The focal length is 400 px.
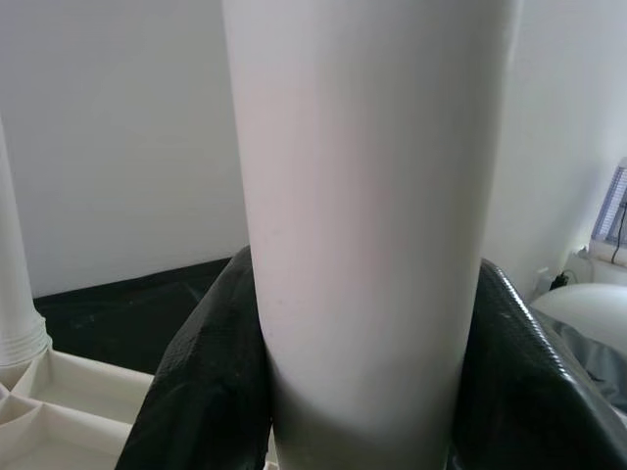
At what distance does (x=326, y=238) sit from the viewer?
53mm

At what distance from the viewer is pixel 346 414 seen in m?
0.060

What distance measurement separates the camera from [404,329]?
0.181 feet

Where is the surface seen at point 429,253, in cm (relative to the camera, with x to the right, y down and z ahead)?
(1.5, 0.3, 5.4)

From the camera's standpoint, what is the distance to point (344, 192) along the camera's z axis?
5.2 centimetres

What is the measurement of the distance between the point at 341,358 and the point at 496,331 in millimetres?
24

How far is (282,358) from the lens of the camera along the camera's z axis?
0.061 metres

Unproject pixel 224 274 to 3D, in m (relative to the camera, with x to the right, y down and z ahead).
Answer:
(-0.016, 0.007, 0.070)

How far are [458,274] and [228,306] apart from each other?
0.116ft

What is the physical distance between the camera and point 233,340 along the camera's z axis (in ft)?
0.196

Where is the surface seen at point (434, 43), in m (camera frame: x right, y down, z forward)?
(0.015, -0.025, 0.051)

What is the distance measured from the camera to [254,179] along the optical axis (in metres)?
0.057

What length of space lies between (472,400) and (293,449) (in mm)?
30

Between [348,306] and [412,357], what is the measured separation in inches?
0.49

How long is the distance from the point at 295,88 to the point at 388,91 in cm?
1.2

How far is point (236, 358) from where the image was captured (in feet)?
0.190

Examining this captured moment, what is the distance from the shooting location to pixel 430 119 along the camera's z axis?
5.2 centimetres
